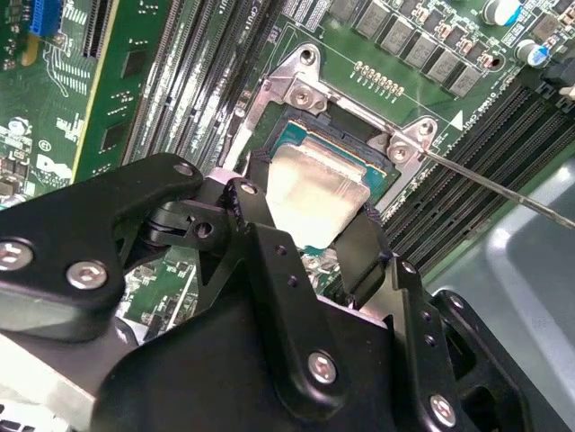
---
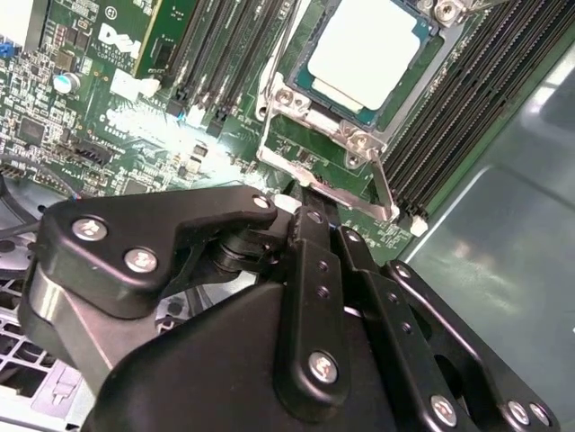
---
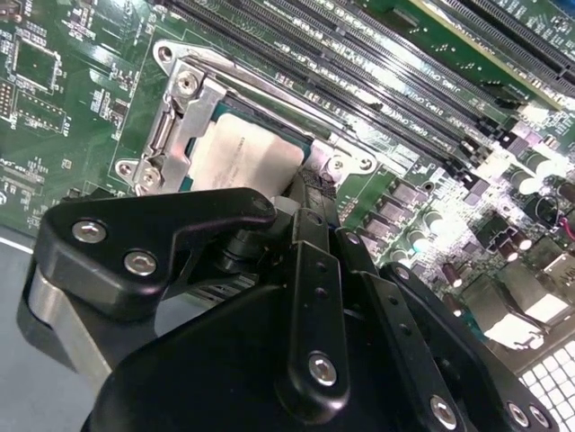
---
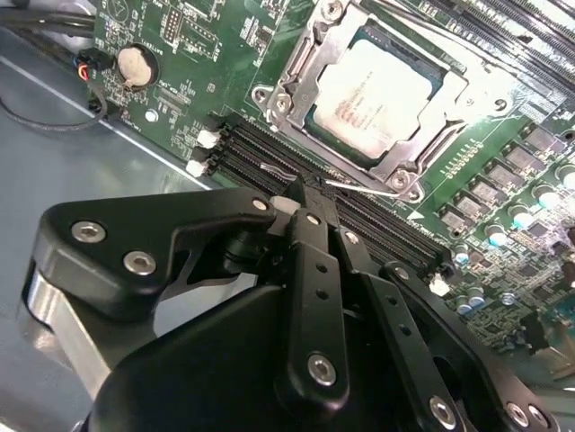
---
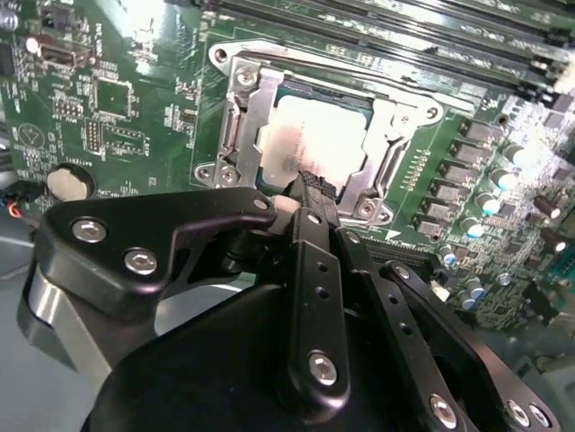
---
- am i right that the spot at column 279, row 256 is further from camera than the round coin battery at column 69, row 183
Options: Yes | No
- No
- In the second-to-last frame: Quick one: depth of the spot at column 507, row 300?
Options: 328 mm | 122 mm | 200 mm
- 200 mm
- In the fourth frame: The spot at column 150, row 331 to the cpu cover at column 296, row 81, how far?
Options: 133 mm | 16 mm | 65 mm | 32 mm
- 133 mm
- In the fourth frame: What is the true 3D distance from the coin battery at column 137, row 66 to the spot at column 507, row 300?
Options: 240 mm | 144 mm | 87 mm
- 240 mm
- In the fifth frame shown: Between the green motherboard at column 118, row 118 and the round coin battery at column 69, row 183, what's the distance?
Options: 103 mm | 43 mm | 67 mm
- 43 mm
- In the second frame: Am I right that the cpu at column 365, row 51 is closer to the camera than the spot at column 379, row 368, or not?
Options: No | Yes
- No
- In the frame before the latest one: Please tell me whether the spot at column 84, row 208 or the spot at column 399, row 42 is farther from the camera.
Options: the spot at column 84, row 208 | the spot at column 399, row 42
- the spot at column 399, row 42
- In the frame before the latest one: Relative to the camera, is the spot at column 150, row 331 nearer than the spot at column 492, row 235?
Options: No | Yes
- Yes
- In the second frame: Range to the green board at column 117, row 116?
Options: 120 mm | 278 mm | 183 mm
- 183 mm
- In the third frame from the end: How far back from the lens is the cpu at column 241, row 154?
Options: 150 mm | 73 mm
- 150 mm
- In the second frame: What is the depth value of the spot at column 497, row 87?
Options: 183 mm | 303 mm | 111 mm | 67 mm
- 183 mm
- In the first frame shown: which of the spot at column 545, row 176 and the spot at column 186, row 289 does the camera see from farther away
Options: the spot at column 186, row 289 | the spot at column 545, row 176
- the spot at column 186, row 289
